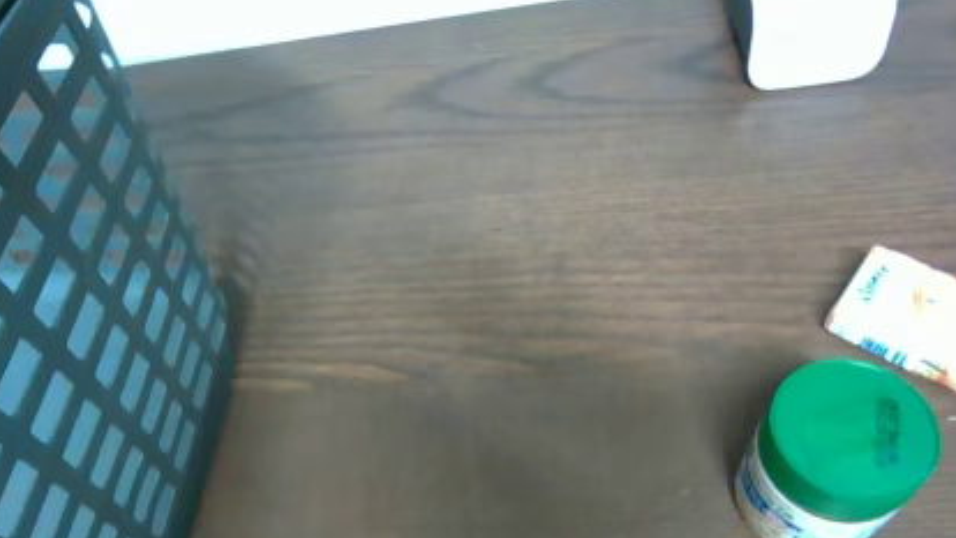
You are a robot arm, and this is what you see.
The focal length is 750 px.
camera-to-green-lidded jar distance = 30 cm
